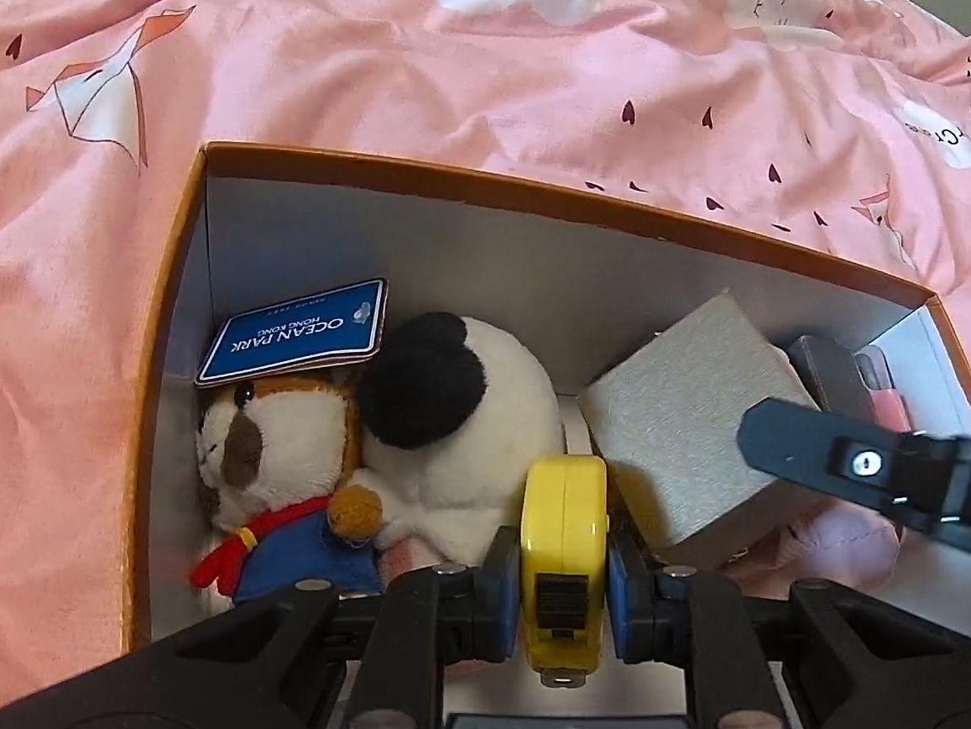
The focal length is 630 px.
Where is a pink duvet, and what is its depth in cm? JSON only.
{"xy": [568, 8], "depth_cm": 37.9}
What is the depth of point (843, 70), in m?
0.571
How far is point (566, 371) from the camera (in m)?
0.260
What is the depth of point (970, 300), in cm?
40.4
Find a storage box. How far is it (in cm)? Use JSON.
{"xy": [582, 274], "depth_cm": 20.7}
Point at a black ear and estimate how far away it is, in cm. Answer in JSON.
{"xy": [424, 384], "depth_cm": 15.9}
